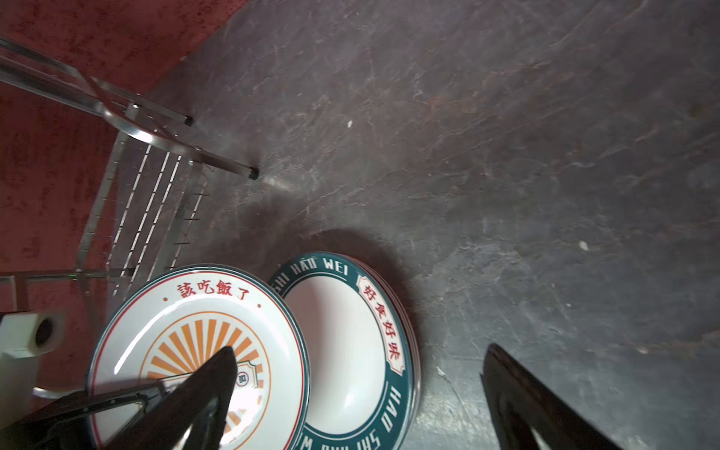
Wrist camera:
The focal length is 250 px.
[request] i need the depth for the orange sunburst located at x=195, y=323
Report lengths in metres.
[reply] 0.226 meters
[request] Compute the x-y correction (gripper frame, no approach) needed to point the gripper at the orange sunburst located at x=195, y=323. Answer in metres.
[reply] Left: 0.141 meters / down: 0.093 meters
